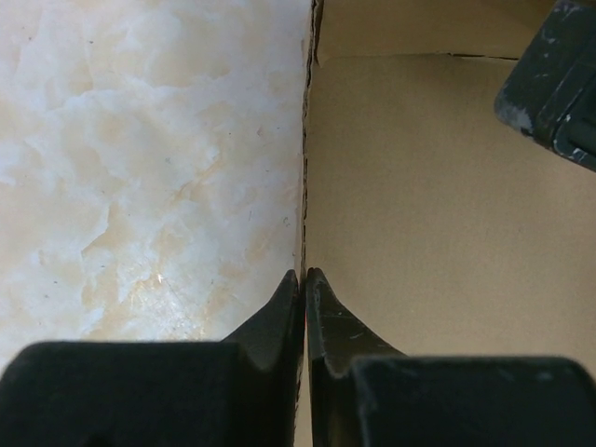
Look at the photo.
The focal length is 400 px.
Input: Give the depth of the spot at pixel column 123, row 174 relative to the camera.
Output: Close to 17.7 centimetres.
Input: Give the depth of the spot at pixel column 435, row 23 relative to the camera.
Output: Close to 16.7 centimetres.
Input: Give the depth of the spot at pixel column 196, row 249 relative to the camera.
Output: Close to 18.4 centimetres.
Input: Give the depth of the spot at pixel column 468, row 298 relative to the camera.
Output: Close to 19.1 centimetres.
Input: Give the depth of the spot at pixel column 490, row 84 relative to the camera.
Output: Close to 17.3 centimetres.
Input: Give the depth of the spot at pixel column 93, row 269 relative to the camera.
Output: Close to 18.5 centimetres.
